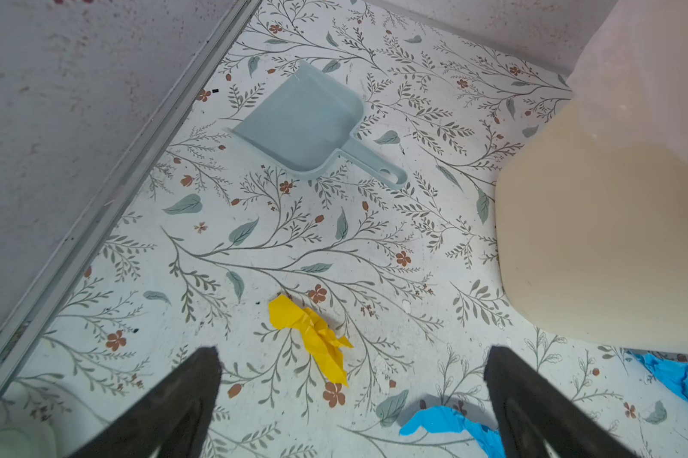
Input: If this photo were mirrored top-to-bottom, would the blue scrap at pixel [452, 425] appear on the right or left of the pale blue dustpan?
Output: right
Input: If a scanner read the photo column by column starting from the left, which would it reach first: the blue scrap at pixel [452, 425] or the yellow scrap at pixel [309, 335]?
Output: the yellow scrap
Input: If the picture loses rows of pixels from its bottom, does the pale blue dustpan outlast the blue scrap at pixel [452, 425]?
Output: yes
